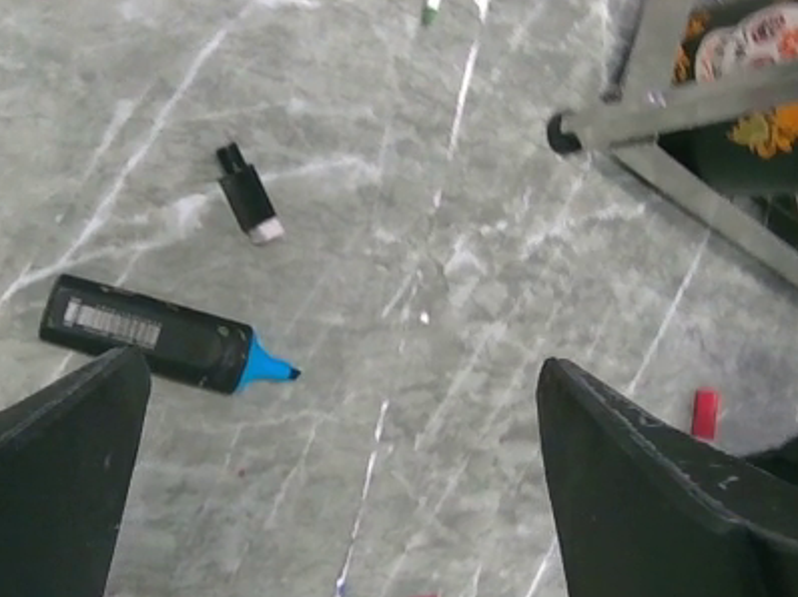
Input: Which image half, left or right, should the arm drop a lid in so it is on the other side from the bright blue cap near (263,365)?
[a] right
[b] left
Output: [a] right
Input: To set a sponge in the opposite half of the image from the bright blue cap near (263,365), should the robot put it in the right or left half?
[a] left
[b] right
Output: [b] right
